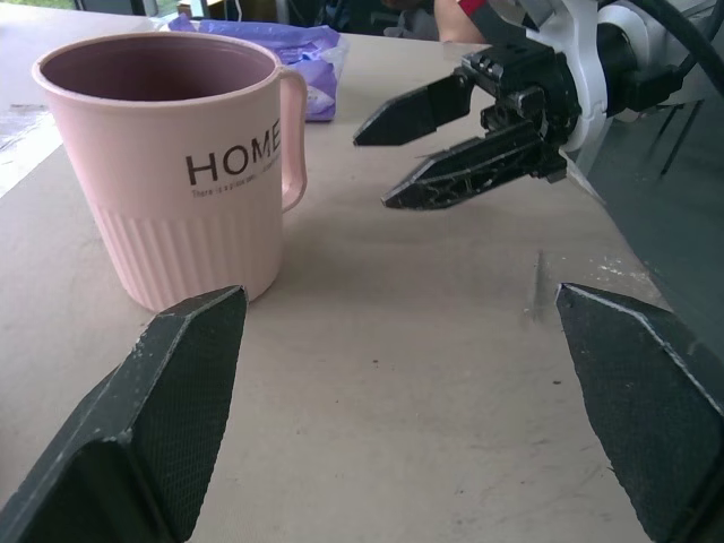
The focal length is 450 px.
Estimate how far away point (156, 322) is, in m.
0.073
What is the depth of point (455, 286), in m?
0.219
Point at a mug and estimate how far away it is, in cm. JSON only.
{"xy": [180, 171], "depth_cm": 14.6}
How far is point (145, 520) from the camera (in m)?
0.061
